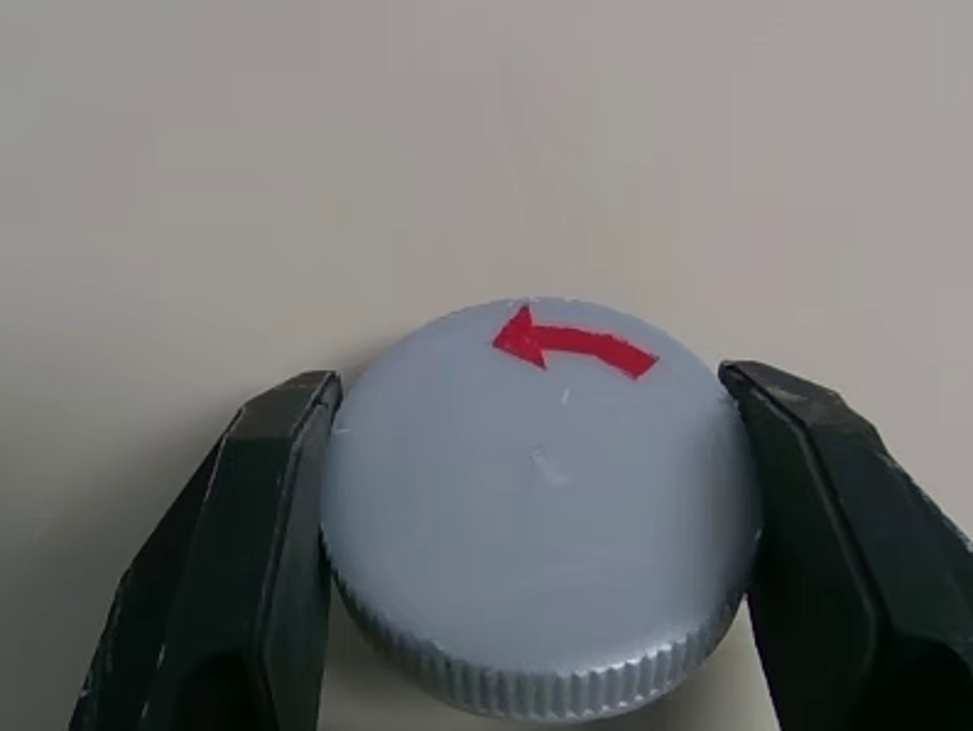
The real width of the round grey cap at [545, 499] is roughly 5 cm.
